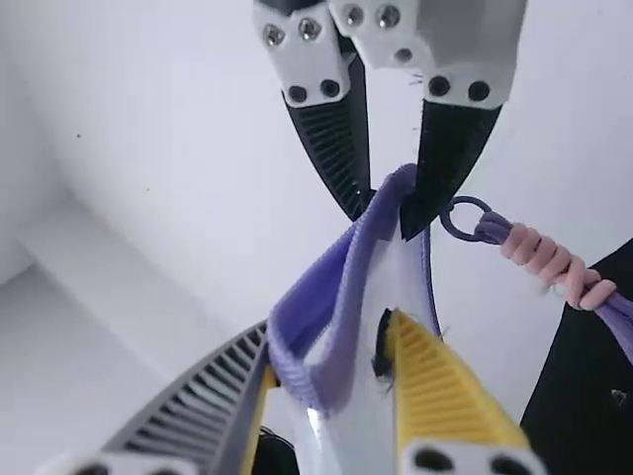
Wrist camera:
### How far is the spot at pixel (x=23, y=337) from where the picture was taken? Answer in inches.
55.6 in.

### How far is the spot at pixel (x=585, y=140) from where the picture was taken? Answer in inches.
23.2 in.

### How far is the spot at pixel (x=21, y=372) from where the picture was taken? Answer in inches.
54.1 in.

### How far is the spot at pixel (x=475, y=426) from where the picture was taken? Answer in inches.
3.2 in.

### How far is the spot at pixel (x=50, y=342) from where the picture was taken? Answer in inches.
55.3 in.

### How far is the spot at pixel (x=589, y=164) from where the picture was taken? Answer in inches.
23.9 in.

